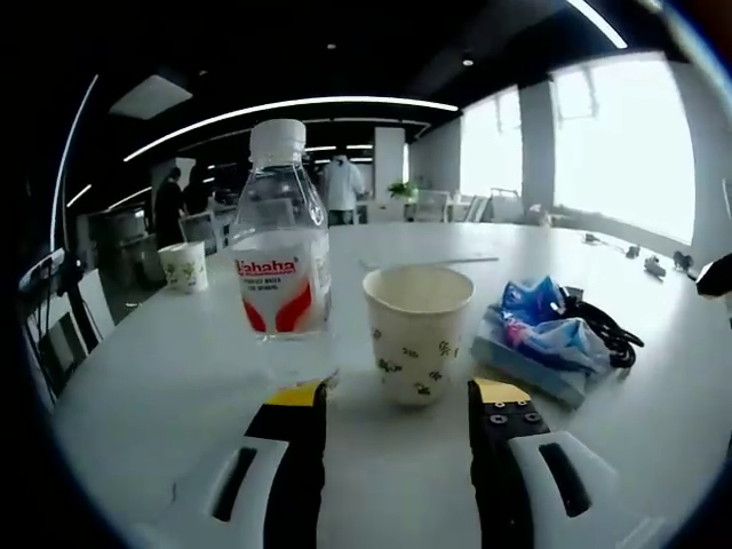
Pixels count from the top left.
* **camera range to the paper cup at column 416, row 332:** 0.4 ft
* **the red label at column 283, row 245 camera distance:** 0.3 ft
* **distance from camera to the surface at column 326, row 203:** 8.5 ft
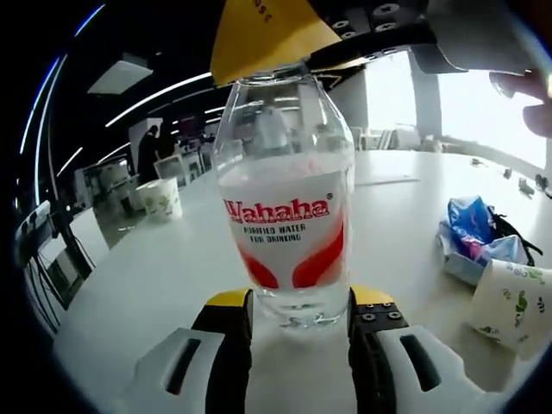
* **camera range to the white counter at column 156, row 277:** 0.6 ft
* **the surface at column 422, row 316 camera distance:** 0.3 ft
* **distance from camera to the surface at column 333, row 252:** 0.2 ft
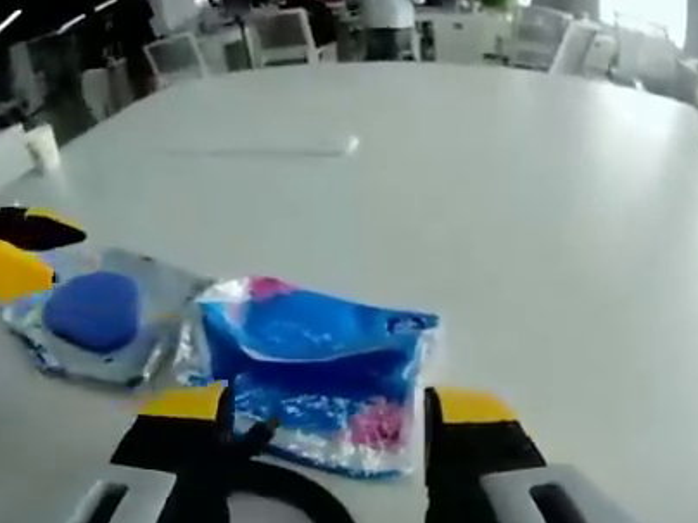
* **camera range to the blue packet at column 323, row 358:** 0.6 ft
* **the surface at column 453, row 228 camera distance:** 1.0 ft
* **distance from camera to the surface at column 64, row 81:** 11.1 ft
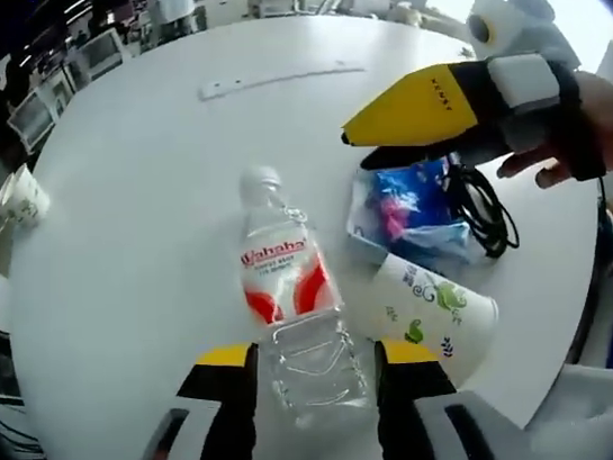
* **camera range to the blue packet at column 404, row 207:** 0.6 ft
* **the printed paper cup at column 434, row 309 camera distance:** 0.4 ft
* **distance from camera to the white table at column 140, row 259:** 0.6 ft
